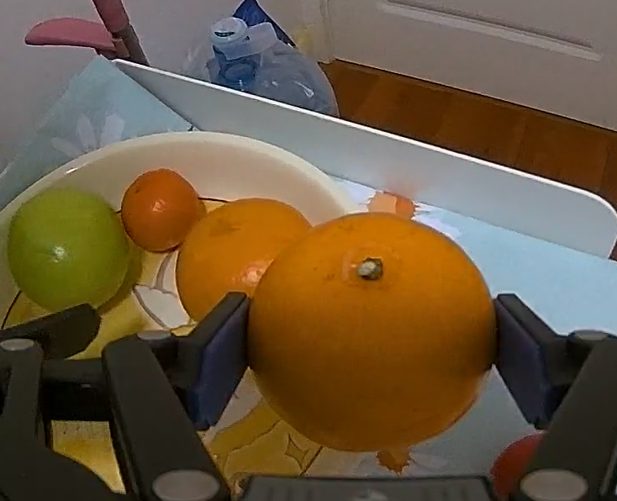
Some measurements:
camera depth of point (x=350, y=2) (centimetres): 133.7
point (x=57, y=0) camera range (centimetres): 80.8
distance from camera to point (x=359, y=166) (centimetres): 29.1
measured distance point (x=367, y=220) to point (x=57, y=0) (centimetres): 84.4
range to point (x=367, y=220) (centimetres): 14.0
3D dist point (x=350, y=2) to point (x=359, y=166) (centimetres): 116.9
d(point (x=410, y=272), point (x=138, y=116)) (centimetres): 23.7
